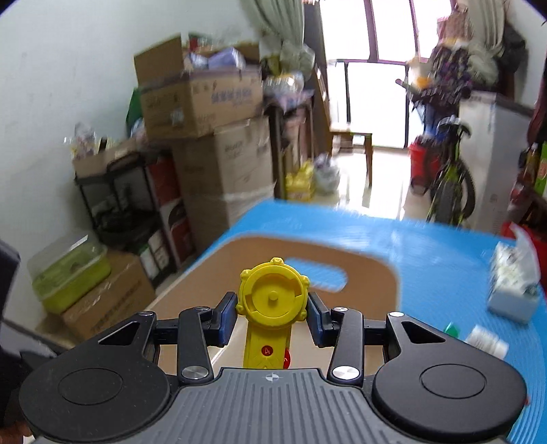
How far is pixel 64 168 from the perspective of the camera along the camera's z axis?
0.850 m

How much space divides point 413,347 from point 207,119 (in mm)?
887

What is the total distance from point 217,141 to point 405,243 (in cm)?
69.6

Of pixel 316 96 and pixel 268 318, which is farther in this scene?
pixel 316 96

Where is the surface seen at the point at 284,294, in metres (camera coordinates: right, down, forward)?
(0.005, 0.034, 0.117)

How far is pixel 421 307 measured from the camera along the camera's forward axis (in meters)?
0.316

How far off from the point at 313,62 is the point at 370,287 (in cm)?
177.4

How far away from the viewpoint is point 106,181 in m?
0.781

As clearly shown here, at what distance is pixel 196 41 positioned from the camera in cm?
130.8

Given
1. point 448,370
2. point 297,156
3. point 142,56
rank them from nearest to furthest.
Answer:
point 448,370, point 142,56, point 297,156

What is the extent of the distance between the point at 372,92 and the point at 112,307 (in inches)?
123.63

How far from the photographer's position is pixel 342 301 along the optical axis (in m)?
0.286

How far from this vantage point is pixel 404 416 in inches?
1.41

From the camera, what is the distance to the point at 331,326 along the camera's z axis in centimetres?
9.2

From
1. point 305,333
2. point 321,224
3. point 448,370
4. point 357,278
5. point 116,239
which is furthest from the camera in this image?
point 116,239

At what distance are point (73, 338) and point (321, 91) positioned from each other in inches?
81.32

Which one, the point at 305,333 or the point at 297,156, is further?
the point at 297,156

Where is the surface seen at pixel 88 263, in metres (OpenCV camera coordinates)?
(-0.660, 0.134, 0.730)

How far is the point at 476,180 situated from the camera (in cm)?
117.4

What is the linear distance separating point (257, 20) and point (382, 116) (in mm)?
1881

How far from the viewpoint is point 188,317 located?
0.085 m

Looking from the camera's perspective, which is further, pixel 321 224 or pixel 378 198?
pixel 378 198

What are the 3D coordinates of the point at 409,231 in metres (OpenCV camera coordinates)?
(0.290, 0.016, 0.492)
